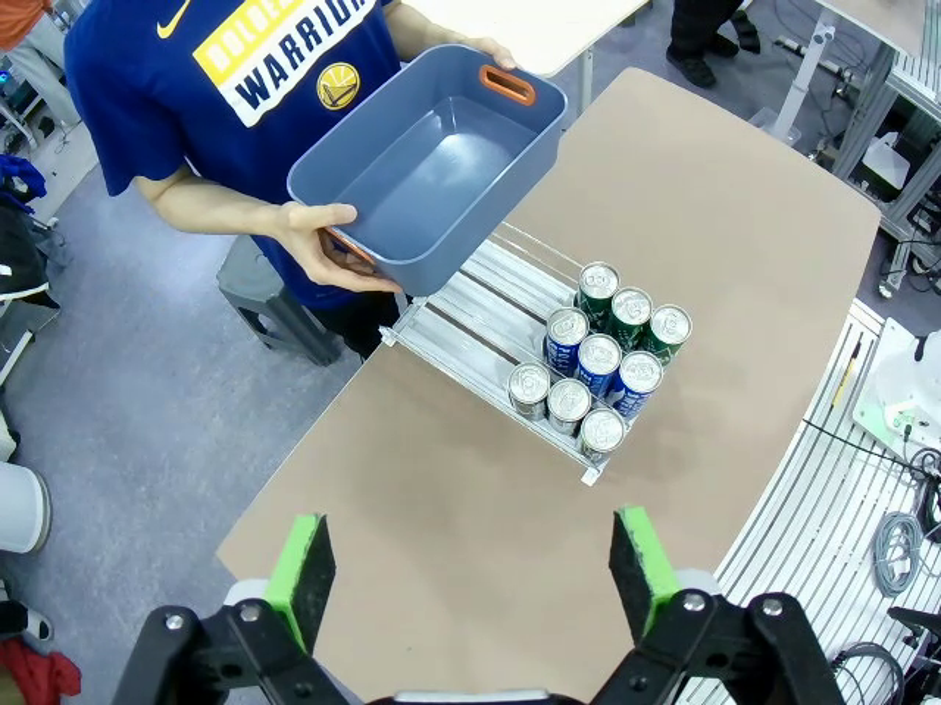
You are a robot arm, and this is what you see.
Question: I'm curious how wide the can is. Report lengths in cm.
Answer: 4.5 cm

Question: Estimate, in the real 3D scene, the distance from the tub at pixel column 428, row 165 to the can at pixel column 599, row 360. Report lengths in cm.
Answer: 31.5 cm

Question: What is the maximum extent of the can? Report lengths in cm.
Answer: 6.9 cm

